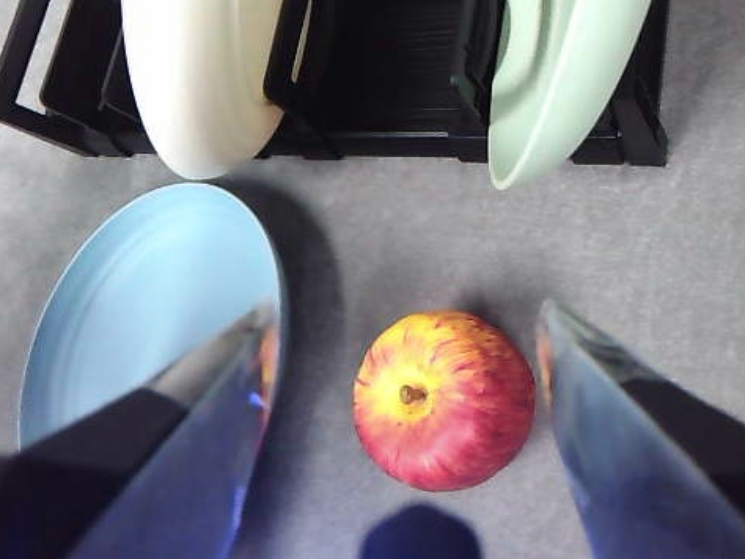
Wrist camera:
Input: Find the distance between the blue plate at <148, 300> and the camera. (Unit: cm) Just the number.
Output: 43.6
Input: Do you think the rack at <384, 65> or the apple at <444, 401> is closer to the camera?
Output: apple
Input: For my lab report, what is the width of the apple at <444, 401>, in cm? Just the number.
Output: 7.4
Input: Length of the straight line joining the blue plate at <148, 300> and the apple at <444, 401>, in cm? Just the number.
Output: 24.2
